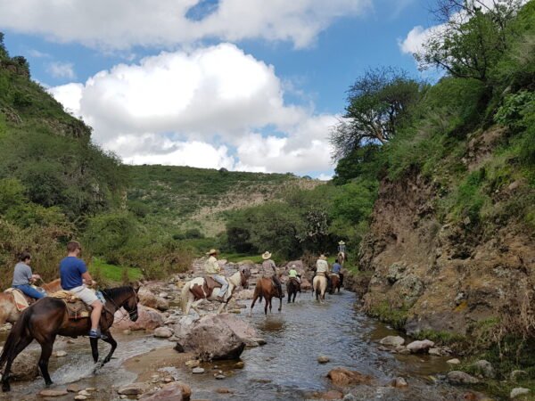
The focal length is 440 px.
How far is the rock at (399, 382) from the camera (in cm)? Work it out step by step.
Endpoints: (391, 382), (407, 382)
Physical span ≈ 32.2 cm
Apparent span = 407 - 391 = 16 px
Distance = focal length * physical span / apparent span = 440 * 32.2 / 16 = 885.5 cm
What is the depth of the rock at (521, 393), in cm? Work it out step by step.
Endpoints: (509, 395), (530, 389)
Physical span ≈ 35.7 cm
Apparent span = sqrt((530 - 509)^2 + (395 - 389)^2) = 22 px
Distance = focal length * physical span / apparent span = 440 * 35.7 / 22 = 714.0 cm
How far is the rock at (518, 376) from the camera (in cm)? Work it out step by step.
Endpoints: (509, 377), (526, 372)
Physical span ≈ 33.7 cm
Apparent span = sqrt((526 - 509)^2 + (377 - 372)^2) = 18 px
Distance = focal length * physical span / apparent span = 440 * 33.7 / 18 = 823.8 cm
